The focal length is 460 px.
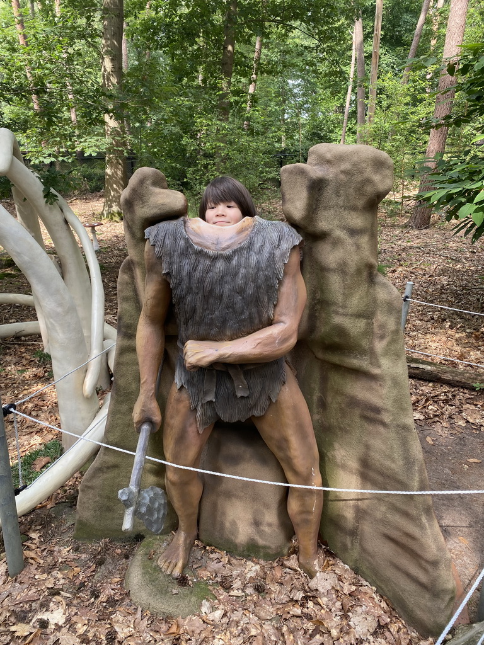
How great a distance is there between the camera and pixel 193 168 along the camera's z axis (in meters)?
9.56

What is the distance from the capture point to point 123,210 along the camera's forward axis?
8.04ft

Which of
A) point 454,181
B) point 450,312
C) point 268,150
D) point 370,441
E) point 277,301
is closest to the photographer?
point 277,301

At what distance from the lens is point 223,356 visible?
202 centimetres

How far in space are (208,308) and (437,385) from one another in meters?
3.75

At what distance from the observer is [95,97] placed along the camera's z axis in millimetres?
5613

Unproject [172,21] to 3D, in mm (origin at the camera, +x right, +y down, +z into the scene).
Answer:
(-1428, -6171, 9359)

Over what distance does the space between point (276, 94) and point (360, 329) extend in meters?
14.0

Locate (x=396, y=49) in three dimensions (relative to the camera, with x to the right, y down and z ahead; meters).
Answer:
(7.20, -12.71, 21.23)

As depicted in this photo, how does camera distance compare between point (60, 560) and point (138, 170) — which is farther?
point (60, 560)

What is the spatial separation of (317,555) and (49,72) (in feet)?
19.7

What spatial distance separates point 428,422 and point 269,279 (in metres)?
3.06

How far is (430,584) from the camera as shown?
2.31m

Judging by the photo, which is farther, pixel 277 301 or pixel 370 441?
pixel 370 441

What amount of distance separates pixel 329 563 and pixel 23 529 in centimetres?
208

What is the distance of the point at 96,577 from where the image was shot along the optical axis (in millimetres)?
2750

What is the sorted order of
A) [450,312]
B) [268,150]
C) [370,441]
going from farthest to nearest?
[268,150] > [450,312] > [370,441]

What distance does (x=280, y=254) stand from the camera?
208 centimetres

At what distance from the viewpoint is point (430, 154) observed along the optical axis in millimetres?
10039

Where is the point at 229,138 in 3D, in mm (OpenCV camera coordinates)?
(-237, -3562, 8820)

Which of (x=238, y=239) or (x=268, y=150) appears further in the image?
(x=268, y=150)

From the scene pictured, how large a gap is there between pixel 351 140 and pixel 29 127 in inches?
634

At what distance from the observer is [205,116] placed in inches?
330
